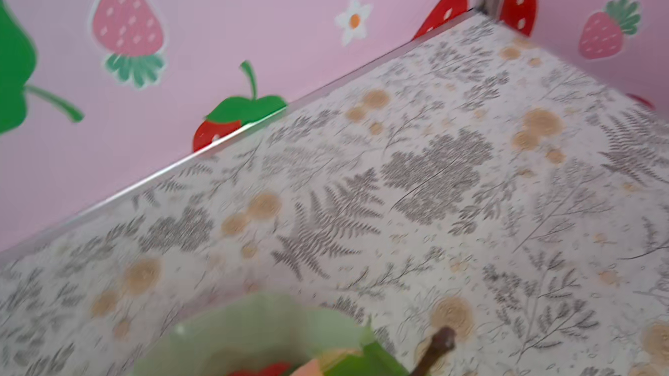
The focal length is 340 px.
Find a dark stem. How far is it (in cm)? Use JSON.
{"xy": [444, 338], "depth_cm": 9.6}
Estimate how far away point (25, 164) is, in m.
0.338
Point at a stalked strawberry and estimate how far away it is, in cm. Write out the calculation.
Pixel: (614, 22)
Edge pixels: (592, 14), (623, 41)
Size in pixels = sqrt((623 - 592)^2 + (41 - 14)^2) = 41 px
True size ≈ 5.4 cm
Distance = focal length * true size / size in pixels = 340 * 5.4 / 41 = 44.8 cm
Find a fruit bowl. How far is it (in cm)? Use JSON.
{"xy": [198, 353], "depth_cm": 27.1}
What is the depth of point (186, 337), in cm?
26.8
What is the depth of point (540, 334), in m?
0.300
